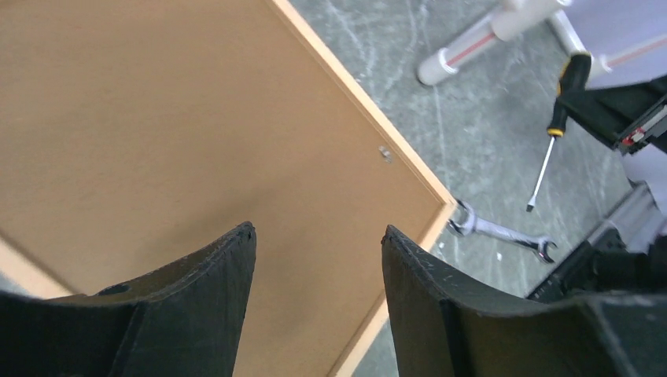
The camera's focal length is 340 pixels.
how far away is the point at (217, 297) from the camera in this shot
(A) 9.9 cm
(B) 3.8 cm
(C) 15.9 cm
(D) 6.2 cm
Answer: A
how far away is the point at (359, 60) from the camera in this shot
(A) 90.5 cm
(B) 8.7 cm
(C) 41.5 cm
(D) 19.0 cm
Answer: C
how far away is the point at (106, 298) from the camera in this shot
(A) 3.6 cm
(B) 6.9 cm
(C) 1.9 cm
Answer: B
